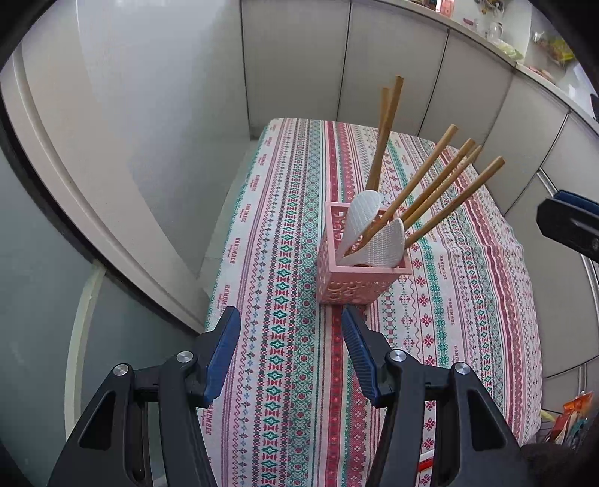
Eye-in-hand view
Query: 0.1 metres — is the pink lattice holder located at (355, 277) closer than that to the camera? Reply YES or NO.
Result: NO
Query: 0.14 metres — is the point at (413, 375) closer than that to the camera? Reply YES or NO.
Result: YES
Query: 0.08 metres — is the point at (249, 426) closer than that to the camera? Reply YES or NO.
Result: NO
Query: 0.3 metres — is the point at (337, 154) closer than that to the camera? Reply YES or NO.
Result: NO
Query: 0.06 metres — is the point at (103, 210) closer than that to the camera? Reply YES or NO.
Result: NO
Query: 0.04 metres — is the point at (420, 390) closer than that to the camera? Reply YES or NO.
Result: NO
